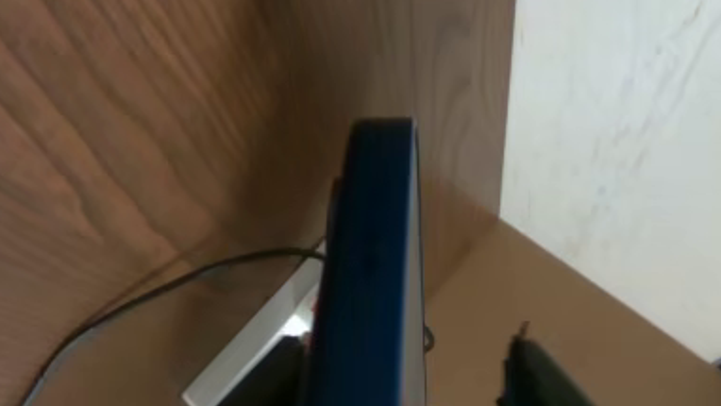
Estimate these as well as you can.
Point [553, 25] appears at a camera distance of 498mm.
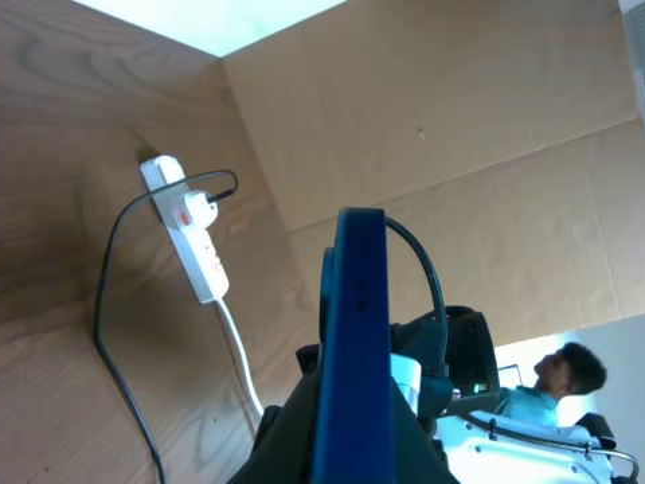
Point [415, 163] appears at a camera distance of 914mm.
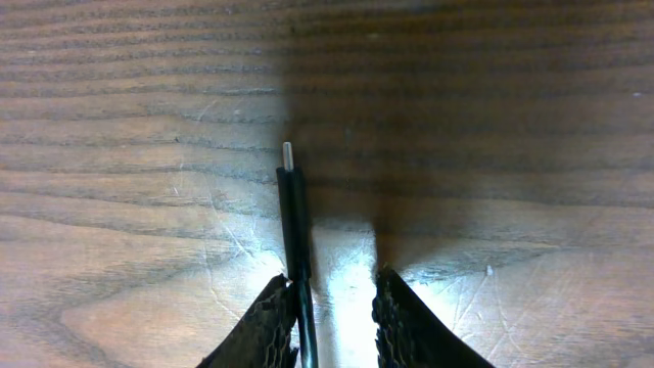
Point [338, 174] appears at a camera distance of 89mm.
